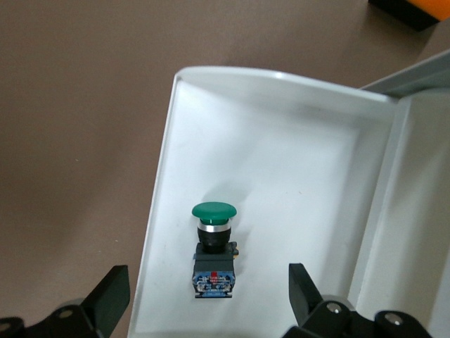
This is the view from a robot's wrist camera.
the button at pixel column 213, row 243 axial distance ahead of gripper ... 0.06 m
